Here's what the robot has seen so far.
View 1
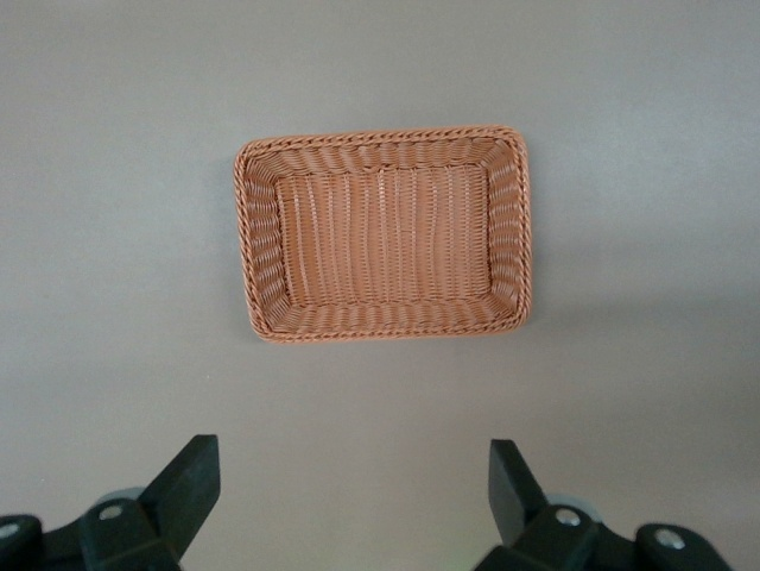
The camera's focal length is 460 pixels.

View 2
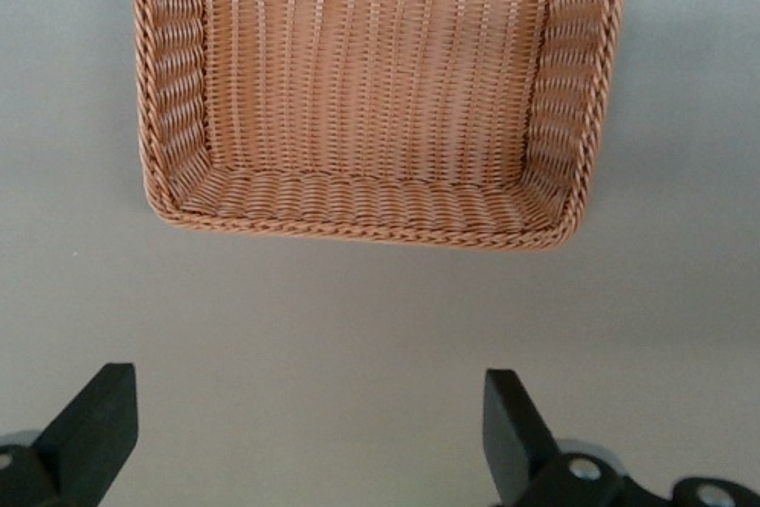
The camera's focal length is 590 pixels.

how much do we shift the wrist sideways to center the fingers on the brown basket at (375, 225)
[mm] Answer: right 31 mm
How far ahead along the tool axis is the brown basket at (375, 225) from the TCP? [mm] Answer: 312 mm
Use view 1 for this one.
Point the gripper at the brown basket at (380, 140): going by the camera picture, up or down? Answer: up
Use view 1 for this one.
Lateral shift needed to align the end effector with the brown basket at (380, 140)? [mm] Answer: right 6 mm
